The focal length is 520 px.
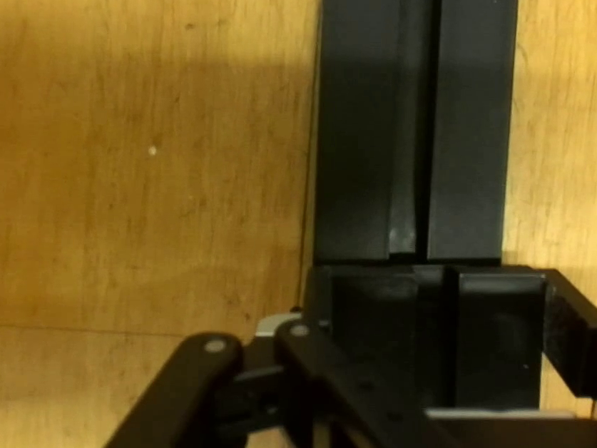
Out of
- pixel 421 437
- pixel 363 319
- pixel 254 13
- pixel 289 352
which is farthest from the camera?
pixel 254 13

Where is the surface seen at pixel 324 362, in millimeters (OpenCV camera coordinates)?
(5, 27, 103)

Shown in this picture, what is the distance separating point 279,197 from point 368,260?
3.9 cm

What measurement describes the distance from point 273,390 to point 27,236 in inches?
4.68

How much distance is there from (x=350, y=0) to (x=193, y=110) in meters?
0.065

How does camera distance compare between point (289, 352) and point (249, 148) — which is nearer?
point (289, 352)

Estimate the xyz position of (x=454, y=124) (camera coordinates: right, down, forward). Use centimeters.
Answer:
(5.2, -3.3, 17.0)

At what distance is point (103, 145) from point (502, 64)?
0.138 metres

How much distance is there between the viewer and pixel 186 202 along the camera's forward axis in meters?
0.187

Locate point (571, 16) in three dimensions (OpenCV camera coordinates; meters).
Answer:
(0.097, -0.074, 0.179)

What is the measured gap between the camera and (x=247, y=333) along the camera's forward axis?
19.0cm

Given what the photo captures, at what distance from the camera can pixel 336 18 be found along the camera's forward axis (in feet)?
0.557

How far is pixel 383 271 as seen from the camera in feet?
0.517

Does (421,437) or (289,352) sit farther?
(289,352)

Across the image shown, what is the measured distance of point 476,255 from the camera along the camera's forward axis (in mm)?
171

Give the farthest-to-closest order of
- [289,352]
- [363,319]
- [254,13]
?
[254,13], [363,319], [289,352]

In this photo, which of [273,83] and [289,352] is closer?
[289,352]

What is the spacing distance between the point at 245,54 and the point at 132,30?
0.127ft

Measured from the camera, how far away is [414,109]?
0.576 feet

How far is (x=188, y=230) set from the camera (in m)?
0.188

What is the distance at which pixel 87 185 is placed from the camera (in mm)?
187

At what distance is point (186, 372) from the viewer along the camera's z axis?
105 mm

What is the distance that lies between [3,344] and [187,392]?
0.412 ft
